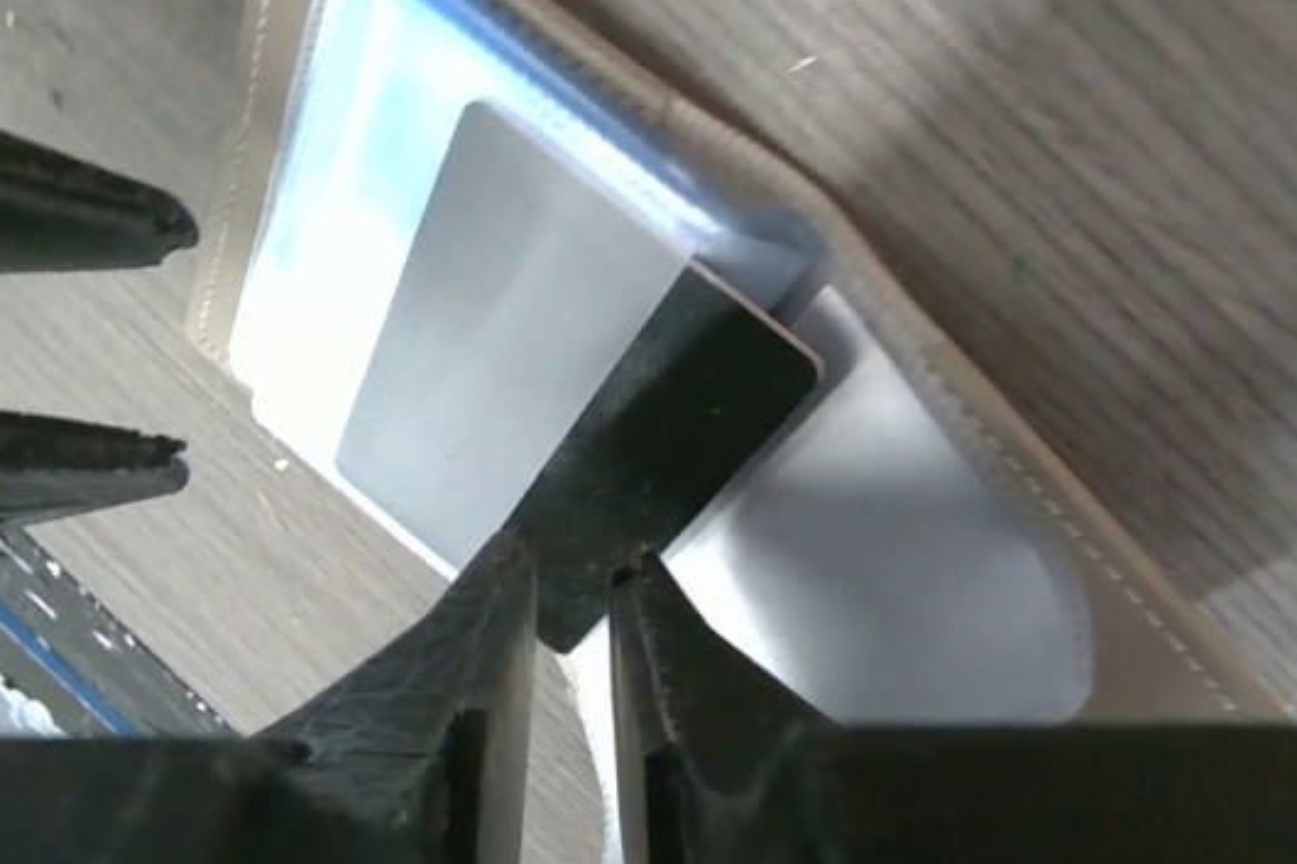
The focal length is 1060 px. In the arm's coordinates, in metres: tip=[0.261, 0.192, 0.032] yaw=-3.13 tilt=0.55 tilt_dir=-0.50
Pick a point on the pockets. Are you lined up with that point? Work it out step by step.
Pockets: pixel (495, 334)
Spot straight below the gripper: (587, 535)
Gap right in the picture ≈ -0.016 m
Gap up in the picture ≈ 0.028 m
Picture right, in the arm's axes = (cos(yaw), sin(yaw)) = (cos(-3.13), sin(-3.13)) = (-1.000, -0.012)
Picture up, in the arm's axes = (-sin(yaw), cos(yaw)) = (0.012, -1.000)
Move = gap right × picture right + gap up × picture up = -0.016 × (-1.000, -0.012) + 0.028 × (0.012, -1.000) = (0.016, -0.028) m
Goal = tip + move = (0.261, 0.192) + (0.016, -0.028) = (0.277, 0.164) m
Distance to move = √(0.016² + (-0.028)²) = 0.032 m
Lined up (within 0.02 m)? 0.032 ≥ 0.02, so no
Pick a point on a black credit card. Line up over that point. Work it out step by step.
Black credit card: pixel (679, 432)
Spot straight below the gripper: (587, 535)
Gap right in the picture ≈ 0.013 m
Gap up in the picture ≈ 0.022 m
Picture right, in the arm's axes = (cos(yaw), sin(yaw)) = (cos(-3.13), sin(-3.13)) = (-1.000, -0.012)
Picture up, in the arm's axes = (-sin(yaw), cos(yaw)) = (0.012, -1.000)
Move = gap right × picture right + gap up × picture up = 0.013 × (-1.000, -0.012) + 0.022 × (0.012, -1.000) = (-0.013, -0.022) m
Goal = tip + move = (0.261, 0.192) + (-0.013, -0.022) = (0.248, 0.170) m
Distance to move = √((-0.013)² + (-0.022)²) = 0.026 m
Lined up to begin with (within 0.02 m)? 0.026 ≥ 0.02, so no
